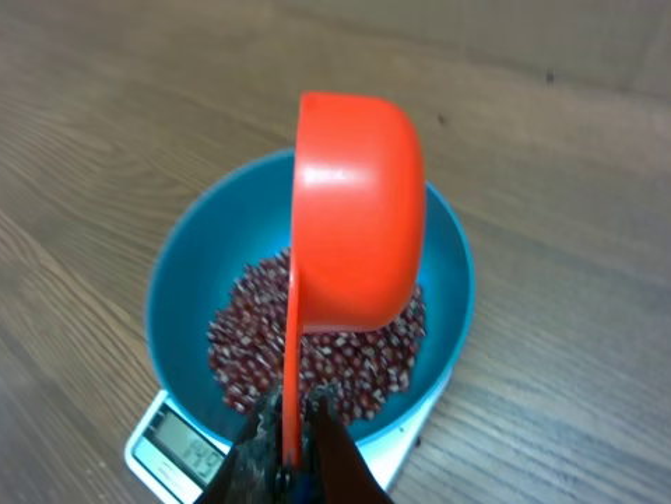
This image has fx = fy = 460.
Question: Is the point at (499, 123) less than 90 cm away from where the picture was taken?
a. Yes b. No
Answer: a

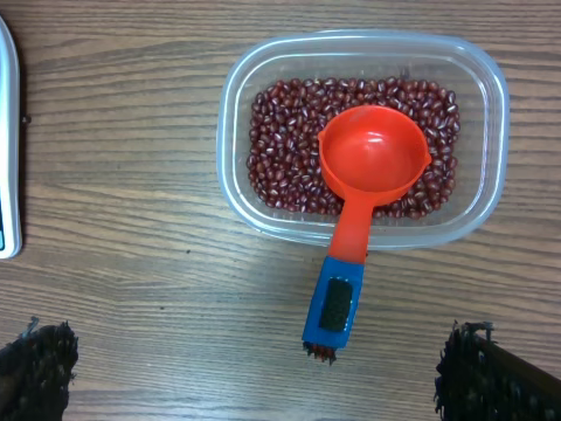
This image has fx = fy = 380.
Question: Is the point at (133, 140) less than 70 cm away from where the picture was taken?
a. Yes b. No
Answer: a

